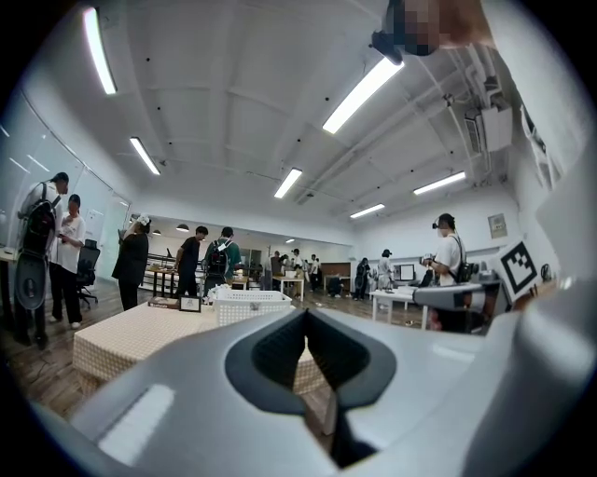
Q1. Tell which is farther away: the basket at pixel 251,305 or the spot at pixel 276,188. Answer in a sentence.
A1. Of the basket at pixel 251,305 and the spot at pixel 276,188, the one sitting further away is the spot at pixel 276,188.

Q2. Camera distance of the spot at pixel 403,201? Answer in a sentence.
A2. The camera sees the spot at pixel 403,201 at a depth of 12.9 ft.

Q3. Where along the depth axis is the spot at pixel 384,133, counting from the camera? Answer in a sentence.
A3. In this image, the depth of the spot at pixel 384,133 is roughly 6.5 ft.

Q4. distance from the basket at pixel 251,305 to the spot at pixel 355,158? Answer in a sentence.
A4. As the crow flies, the basket at pixel 251,305 to the spot at pixel 355,158 is 10.1 ft.

